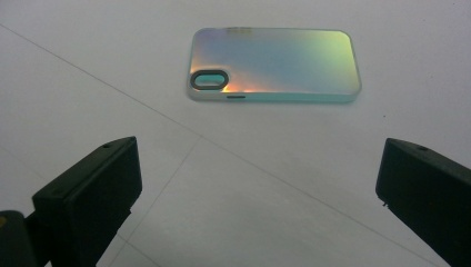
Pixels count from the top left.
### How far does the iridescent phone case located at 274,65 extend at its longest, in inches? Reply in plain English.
From one end to the other, the iridescent phone case located at 274,65 is roughly 5.8 in.

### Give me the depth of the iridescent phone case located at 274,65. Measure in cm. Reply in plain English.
Relative to the camera, the iridescent phone case located at 274,65 sits at a depth of 21.7 cm.

